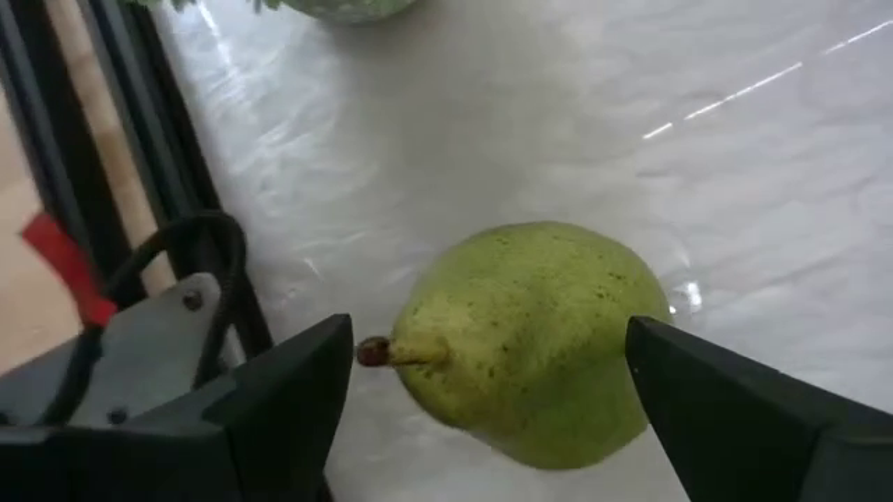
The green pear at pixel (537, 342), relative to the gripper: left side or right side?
right
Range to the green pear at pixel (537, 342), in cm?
approximately 10.7 centimetres
